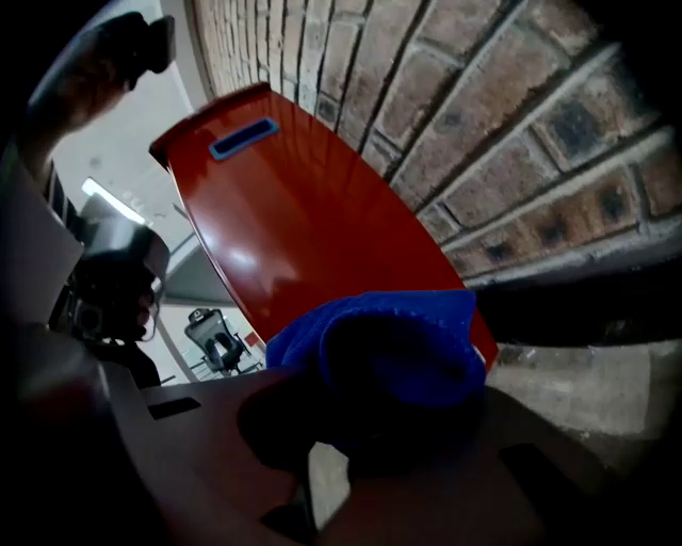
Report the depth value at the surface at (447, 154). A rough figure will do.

Approximately 0.12 m

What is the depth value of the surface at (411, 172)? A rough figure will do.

Approximately 0.17 m

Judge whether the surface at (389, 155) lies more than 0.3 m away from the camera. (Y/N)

N

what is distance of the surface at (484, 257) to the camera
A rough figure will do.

Approximately 0.16 m

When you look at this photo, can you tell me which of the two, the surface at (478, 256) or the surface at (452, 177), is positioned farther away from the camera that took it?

The surface at (478, 256)

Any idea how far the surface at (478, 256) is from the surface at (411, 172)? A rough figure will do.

Approximately 0.13 m

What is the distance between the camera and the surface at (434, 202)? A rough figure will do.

Approximately 0.17 m

